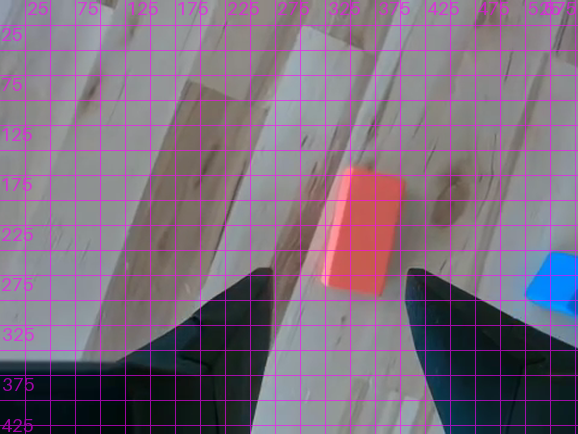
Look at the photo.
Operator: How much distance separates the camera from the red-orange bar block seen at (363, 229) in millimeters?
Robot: 190 mm
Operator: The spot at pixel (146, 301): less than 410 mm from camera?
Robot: Yes
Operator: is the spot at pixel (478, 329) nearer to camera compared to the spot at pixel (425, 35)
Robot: Yes
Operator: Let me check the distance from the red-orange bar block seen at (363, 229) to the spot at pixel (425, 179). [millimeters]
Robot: 48 mm
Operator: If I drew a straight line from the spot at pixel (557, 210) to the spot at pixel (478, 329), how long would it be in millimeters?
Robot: 185 mm
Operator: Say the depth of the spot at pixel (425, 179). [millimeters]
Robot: 205 mm
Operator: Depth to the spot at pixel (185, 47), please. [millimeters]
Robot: 196 mm
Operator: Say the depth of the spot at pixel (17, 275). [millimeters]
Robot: 189 mm
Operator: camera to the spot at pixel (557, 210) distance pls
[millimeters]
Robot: 211 mm
